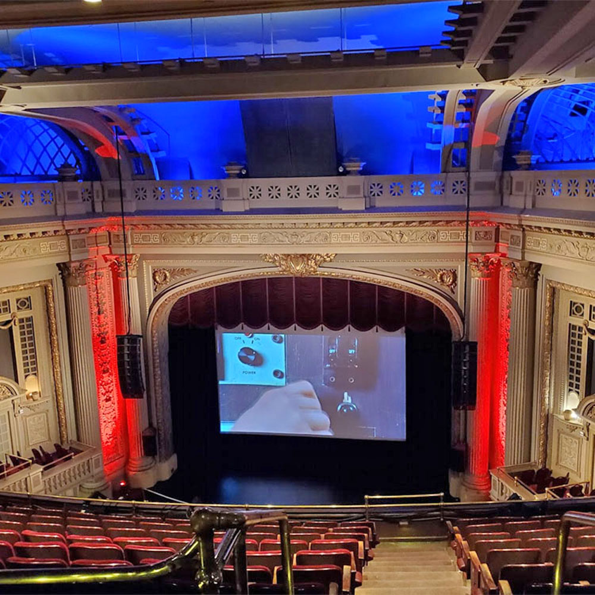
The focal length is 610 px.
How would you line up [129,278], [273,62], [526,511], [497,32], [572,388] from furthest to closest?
[129,278]
[572,388]
[526,511]
[273,62]
[497,32]

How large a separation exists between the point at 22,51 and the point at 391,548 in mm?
8536

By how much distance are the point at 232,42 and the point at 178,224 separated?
11.5ft

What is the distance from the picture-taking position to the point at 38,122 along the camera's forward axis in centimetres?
1120

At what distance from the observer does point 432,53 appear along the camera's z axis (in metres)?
5.87

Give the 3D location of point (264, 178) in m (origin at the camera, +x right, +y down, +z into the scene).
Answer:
(-0.59, -2.10, 10.76)

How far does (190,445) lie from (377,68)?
9872 millimetres

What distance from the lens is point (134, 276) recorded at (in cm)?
1195

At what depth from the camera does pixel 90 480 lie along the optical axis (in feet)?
37.2

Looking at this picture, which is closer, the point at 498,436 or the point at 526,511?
the point at 526,511

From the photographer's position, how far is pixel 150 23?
26.6 feet

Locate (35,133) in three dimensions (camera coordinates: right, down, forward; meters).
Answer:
(-4.87, -3.05, 11.28)

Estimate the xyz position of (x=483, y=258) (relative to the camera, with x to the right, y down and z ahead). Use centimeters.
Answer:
(325, -68, 1060)

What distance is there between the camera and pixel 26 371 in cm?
1108

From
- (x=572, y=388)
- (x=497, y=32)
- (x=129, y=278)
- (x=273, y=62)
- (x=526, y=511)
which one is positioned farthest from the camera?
(x=129, y=278)

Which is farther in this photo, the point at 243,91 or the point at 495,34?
the point at 243,91

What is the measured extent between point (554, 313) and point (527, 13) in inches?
252

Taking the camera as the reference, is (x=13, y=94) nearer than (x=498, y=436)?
Yes

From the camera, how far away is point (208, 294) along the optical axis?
12367 mm

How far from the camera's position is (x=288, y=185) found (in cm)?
1070

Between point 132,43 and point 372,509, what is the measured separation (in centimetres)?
766

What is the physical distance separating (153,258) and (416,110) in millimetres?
5648

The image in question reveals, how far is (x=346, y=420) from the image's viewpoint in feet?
42.4
